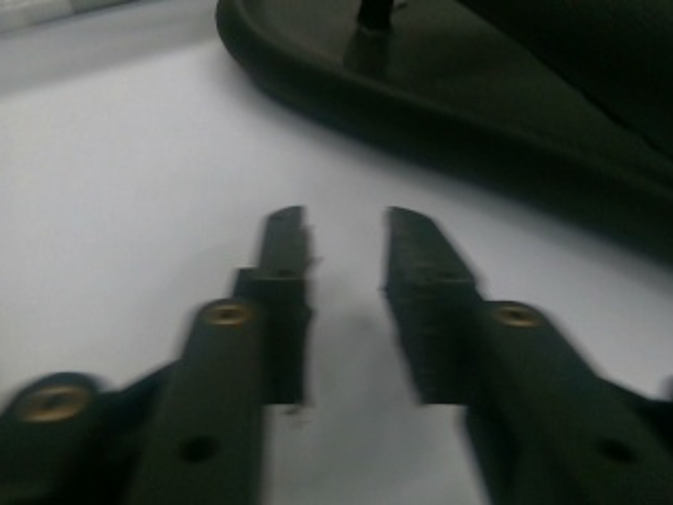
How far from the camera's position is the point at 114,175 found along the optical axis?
141 mm

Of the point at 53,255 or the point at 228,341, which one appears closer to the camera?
the point at 228,341

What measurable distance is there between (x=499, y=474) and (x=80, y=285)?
109mm

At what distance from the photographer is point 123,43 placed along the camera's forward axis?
0.176 metres

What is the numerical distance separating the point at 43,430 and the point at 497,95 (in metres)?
0.144

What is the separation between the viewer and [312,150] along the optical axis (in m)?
0.152

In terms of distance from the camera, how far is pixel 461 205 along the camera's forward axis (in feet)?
0.472

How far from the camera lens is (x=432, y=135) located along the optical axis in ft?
0.459

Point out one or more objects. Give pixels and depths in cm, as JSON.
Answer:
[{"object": "slipper", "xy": [526, 95], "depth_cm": 14.6}]

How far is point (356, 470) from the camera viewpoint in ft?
0.332

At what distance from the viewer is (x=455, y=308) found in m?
0.080

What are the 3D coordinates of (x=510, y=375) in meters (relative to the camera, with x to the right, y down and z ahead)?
(0.023, 0.016, 0.062)

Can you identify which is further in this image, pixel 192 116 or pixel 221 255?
pixel 192 116

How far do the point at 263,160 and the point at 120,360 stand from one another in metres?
0.074

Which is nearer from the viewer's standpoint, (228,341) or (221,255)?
(228,341)

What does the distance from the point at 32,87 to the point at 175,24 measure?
0.061 metres

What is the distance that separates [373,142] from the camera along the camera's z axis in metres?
0.156

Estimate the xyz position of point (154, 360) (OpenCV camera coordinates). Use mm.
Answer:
(-45, 27, 110)
